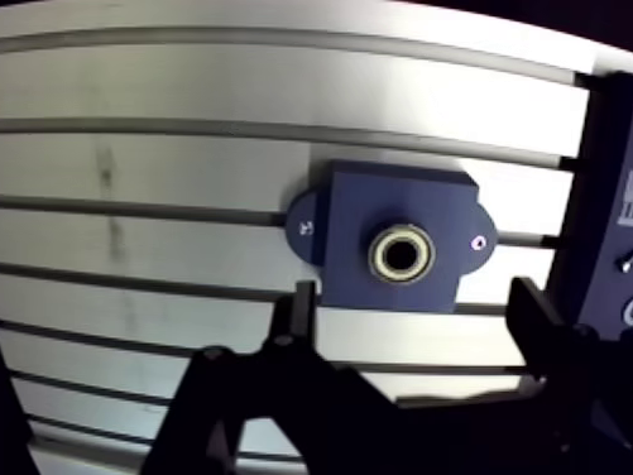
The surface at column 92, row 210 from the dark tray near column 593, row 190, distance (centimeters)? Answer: Straight-line distance, the surface at column 92, row 210 to the dark tray near column 593, row 190: 29.8 centimeters.
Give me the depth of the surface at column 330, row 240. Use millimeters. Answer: The surface at column 330, row 240 sits 246 millimeters from the camera.
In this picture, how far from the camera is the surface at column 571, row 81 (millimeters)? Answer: In camera coordinates, the surface at column 571, row 81 has a depth of 241 millimeters.
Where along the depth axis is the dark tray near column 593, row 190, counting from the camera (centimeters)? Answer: The dark tray near column 593, row 190 lies at roughly 24.7 centimeters from the camera.
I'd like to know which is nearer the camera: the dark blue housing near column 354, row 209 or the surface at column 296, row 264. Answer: Of the dark blue housing near column 354, row 209 and the surface at column 296, row 264, the shallower in depth is the dark blue housing near column 354, row 209.
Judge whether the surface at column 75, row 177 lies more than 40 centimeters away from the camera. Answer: no
